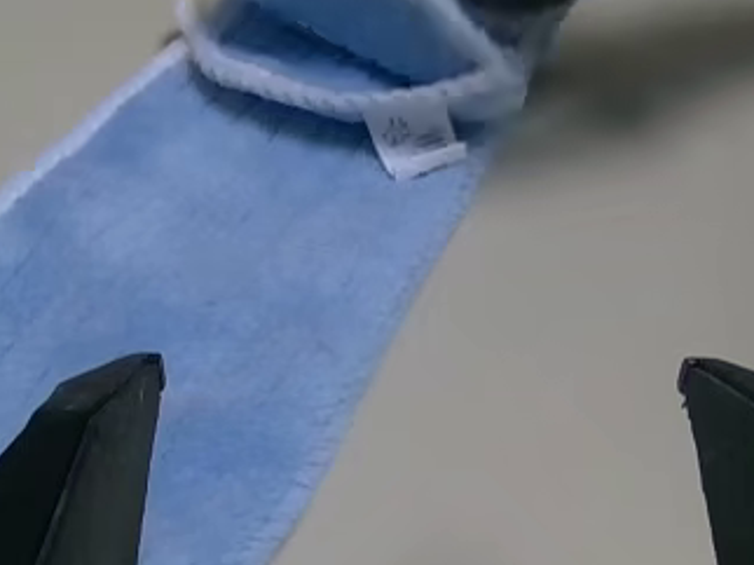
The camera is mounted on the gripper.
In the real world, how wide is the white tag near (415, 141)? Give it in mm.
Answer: 22 mm
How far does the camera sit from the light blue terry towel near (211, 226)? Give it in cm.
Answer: 24 cm
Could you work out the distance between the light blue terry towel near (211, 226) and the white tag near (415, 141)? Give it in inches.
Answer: 3 in
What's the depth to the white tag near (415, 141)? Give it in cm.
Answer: 27 cm
